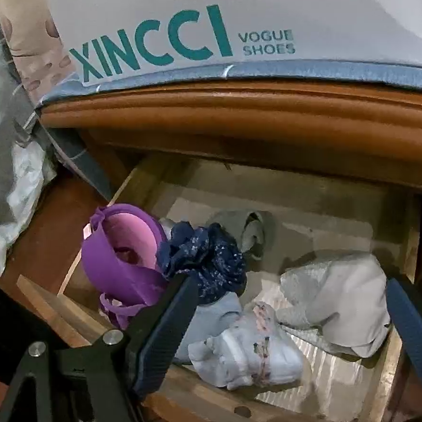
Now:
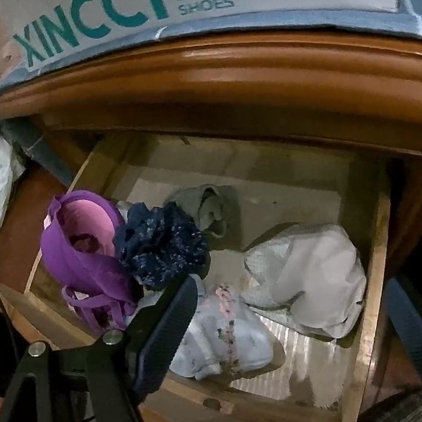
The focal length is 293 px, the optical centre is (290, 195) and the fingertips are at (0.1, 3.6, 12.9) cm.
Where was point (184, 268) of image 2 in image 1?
[223, 286]
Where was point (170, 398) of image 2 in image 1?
[202, 403]
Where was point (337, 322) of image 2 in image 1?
[364, 343]
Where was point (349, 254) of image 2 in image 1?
[380, 281]
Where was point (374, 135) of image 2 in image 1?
[407, 175]
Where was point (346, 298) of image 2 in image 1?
[375, 322]
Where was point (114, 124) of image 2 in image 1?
[166, 147]
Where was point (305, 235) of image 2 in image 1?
[342, 262]
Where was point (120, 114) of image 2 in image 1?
[174, 138]
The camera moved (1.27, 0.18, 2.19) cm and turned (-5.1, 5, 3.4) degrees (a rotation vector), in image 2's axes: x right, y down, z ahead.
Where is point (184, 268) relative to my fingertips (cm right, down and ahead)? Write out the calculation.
Same point in image 1: (223, 286)
Lens distortion: too large to triangulate
Depth by eye ~ 25.3 cm
Right of the camera ~ -9.9 cm
Down from the camera ~ 6.8 cm
From the fingertips = (right, down, depth) - fingertips = (-9.9, 6.8, 25.3) - (0.1, 3.6, 12.9) = (-10.0, 3.2, 12.4) cm
Is that point where the fingertips would close? no
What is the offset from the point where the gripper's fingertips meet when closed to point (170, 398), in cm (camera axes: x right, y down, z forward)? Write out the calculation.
Same point in image 1: (202, 403)
Lens distortion: too large to triangulate
Depth by eye ~ 15.6 cm
Right of the camera ~ -8.4 cm
Down from the camera ~ 14.2 cm
From the fingertips = (right, down, depth) - fingertips = (-8.4, 14.2, 15.6) - (0.1, 3.6, 12.9) = (-8.5, 10.6, 2.7) cm
Is that point where the fingertips would close? no
